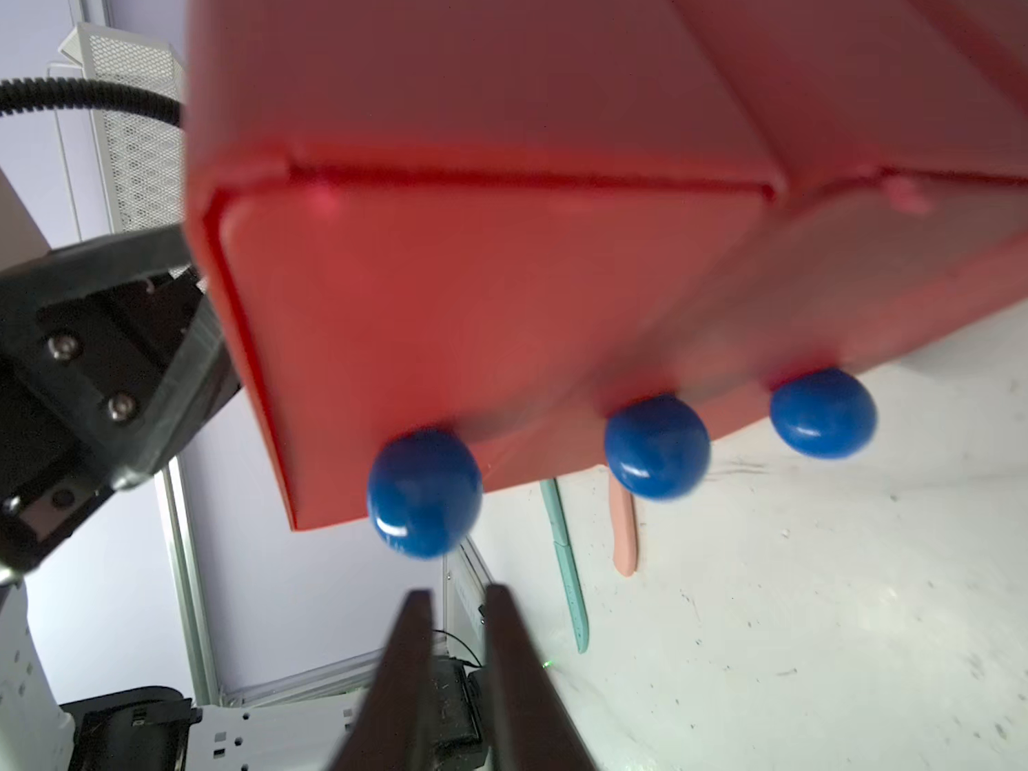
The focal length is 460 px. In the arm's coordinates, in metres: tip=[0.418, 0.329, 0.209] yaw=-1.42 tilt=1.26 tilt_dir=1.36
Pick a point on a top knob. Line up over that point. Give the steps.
Top knob: pixel (424, 492)
Going straight down, the gripper lands at: (992, 492)
Offset right in the image ≈ -0.021 m
Offset up in the image ≈ 0.016 m
Image right, in the arm's axes = (cos(yaw), sin(yaw)) = (cos(-1.42), sin(-1.42)) = (0.150, -0.989)
Image up, in the arm's axes = (-sin(yaw), cos(yaw)) = (0.989, 0.150)
Move = offset right × image right + offset up × image up = -0.021 × (0.150, -0.989) + 0.016 × (0.989, 0.150) = (0.013, 0.023) m
Goal = tip + move = (0.418, 0.329) + (0.013, 0.023) = (0.431, 0.352) m
Length of the move = √(0.013² + 0.023²) = 0.026 m
Lined up already (within 0.02 m)? 0.026 ≥ 0.02, so no
